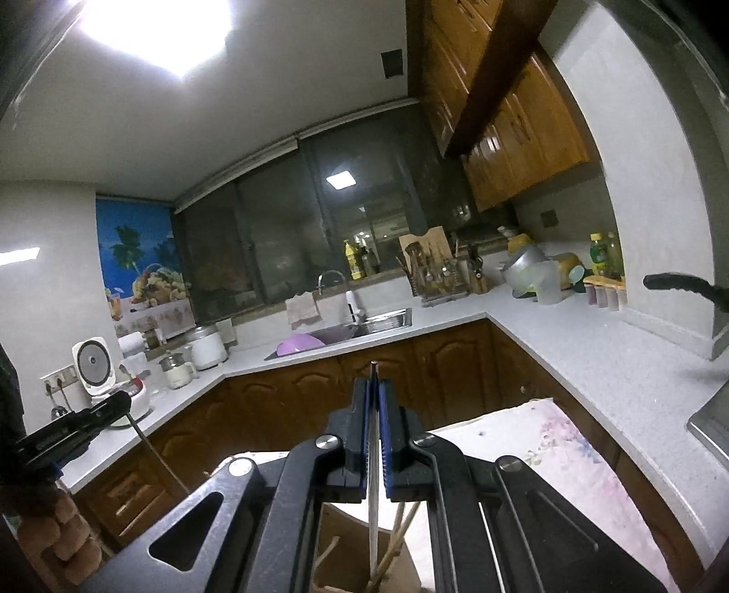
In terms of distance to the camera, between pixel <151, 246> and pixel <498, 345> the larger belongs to pixel <151, 246>.
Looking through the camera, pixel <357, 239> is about 189 cm away.
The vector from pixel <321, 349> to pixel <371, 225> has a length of 97 cm.
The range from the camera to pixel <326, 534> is 23 cm.
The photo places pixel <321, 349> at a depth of 134 cm.
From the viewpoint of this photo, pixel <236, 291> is 209 cm away.
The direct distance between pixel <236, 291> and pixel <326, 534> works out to 218 cm.
